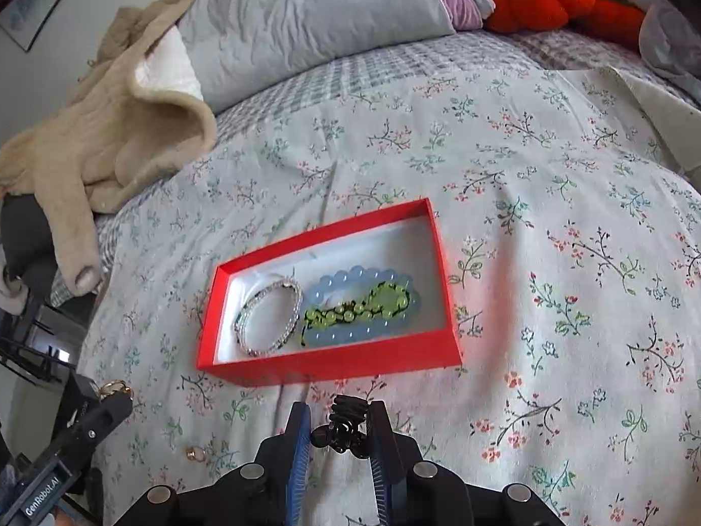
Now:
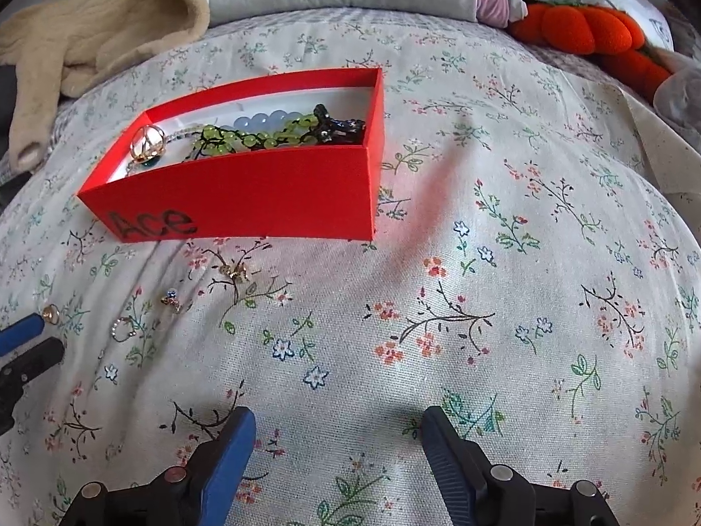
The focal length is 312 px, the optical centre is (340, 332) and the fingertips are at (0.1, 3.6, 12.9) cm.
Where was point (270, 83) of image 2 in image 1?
[333, 229]
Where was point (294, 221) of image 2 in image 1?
[399, 363]
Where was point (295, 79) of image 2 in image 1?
[354, 222]
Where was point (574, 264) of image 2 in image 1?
[620, 324]
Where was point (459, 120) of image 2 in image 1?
[498, 196]
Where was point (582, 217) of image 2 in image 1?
[621, 266]
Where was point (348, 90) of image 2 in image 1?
[404, 224]
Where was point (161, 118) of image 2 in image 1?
[237, 270]
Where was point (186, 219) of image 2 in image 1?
[305, 374]
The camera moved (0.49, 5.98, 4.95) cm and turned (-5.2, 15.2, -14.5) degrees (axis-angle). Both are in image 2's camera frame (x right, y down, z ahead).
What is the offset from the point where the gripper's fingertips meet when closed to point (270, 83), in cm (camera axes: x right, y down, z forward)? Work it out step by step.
Match in image 1: (333, 229)
Lens distortion: too large to triangulate
Estimated depth ≈ 14.3 cm
Right of the camera ≈ -4.3 cm
Down from the camera ≈ -15.4 cm
From the fingertips = (right, down, depth) - fingertips = (-4.3, -15.4, 14.3) - (0.1, 3.6, 12.9) = (-4.4, -19.0, 1.4) cm
Between the fingers? no
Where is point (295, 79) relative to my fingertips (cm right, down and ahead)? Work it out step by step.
Match in image 1: (354, 222)
Lens distortion: too large to triangulate
Estimated depth ≈ 14.0 cm
Right of the camera ≈ -2.7 cm
Down from the camera ≈ -15.2 cm
From the fingertips = (right, down, depth) - fingertips = (-2.7, -15.2, 14.0) - (0.1, 3.6, 12.9) = (-2.8, -18.8, 1.1) cm
Between the fingers? no
